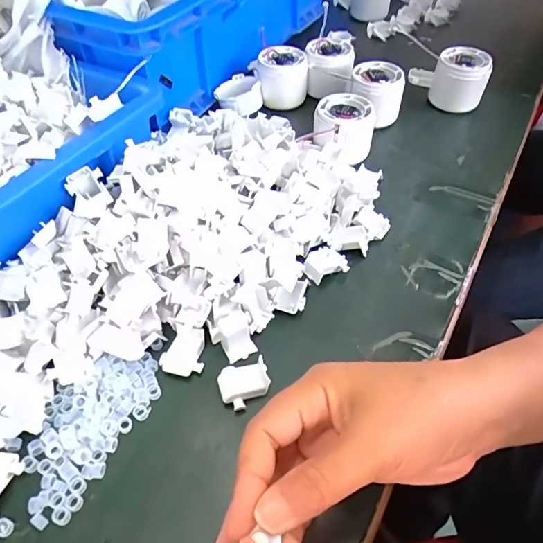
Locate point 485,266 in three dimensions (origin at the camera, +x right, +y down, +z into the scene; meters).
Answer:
(0.323, -0.008, 0.680)

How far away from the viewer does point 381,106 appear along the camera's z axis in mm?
487

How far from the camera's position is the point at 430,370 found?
0.745ft

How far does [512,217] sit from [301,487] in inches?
39.94

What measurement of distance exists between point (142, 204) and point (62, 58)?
202 millimetres

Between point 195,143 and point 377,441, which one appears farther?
point 195,143

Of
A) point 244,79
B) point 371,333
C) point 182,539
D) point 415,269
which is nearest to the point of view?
point 182,539

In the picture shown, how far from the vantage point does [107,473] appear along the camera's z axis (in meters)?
0.267

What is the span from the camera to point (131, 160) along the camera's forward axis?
0.350m

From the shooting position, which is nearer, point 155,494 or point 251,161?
point 155,494

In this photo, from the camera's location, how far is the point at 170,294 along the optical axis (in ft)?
1.079

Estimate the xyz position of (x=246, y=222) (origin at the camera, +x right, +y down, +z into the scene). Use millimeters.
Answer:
(-20, -39, 360)

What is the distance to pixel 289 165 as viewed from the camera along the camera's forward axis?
0.406 metres

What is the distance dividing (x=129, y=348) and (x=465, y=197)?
329 millimetres

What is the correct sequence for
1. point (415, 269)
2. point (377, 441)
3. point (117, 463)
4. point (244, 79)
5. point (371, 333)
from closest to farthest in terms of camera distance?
point (377, 441) < point (117, 463) < point (371, 333) < point (415, 269) < point (244, 79)

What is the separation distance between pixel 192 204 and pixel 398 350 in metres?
0.184

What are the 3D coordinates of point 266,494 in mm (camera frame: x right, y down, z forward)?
(-2, 100, 203)

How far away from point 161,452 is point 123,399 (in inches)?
1.67

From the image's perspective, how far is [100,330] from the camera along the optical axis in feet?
1.008

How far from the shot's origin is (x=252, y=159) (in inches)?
15.47

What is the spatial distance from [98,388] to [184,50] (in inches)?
13.15

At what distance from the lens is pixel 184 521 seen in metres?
0.254

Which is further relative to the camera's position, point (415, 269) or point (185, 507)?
point (415, 269)
